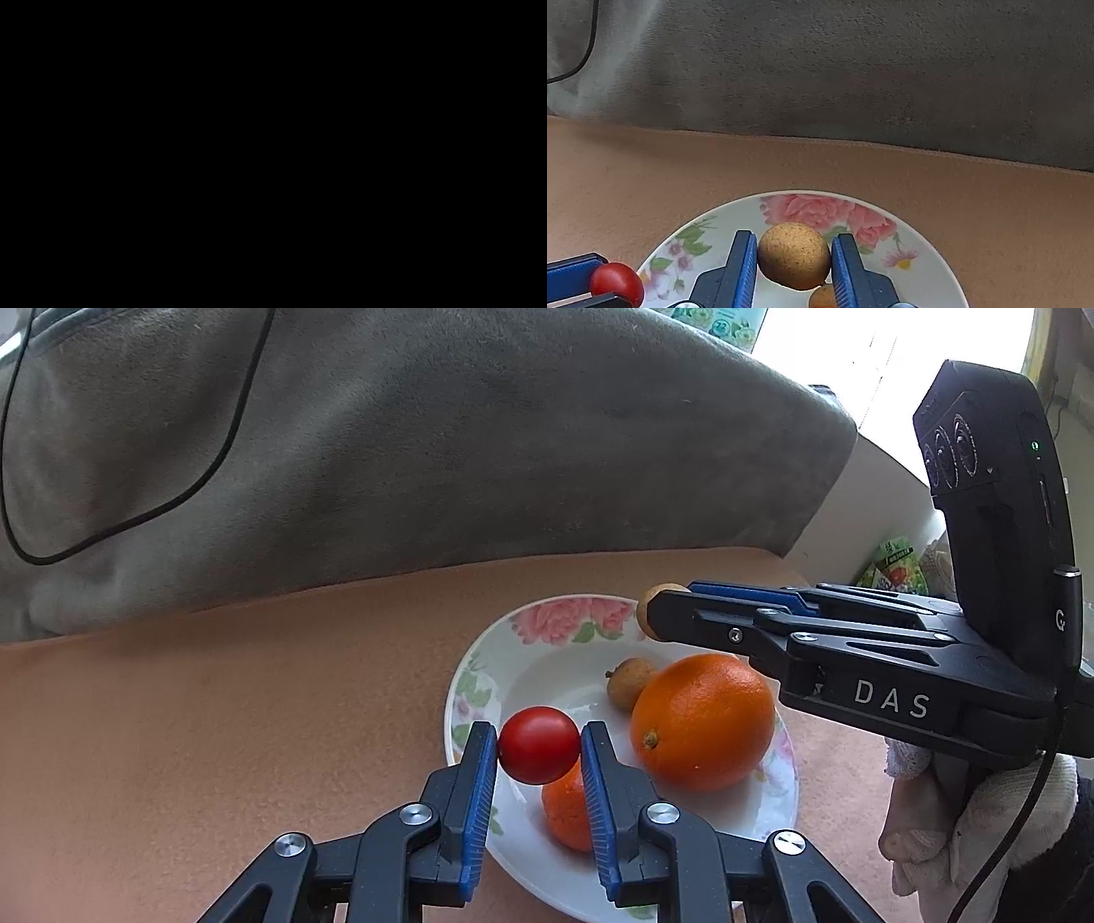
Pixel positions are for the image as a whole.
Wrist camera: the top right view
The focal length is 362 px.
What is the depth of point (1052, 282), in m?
0.153
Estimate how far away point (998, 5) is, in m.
0.137
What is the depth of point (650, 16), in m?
0.200
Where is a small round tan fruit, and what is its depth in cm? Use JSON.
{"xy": [794, 255], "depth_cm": 11.4}
